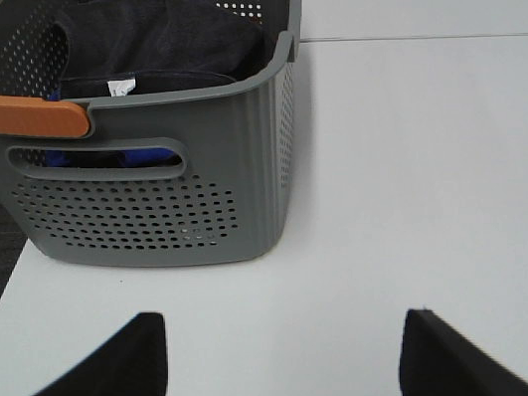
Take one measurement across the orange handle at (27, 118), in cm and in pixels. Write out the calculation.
Real span ~ 2.4 cm
Endpoints: (26, 135), (29, 96)
Span in the image = sqrt((29 - 26)**2 + (135 - 96)**2) = 39 px
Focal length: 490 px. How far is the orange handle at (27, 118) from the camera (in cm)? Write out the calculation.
Depth = focal length * real span / span in the image = 490 * 2.4 / 39 = 30.2 cm
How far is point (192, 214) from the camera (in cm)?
38.6
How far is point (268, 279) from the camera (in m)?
0.434
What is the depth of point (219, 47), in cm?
51.6
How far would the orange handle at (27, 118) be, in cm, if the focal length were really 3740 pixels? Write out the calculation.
Depth = focal length * real span / span in the image = 3740 * 2.4 / 39 = 230.2 cm
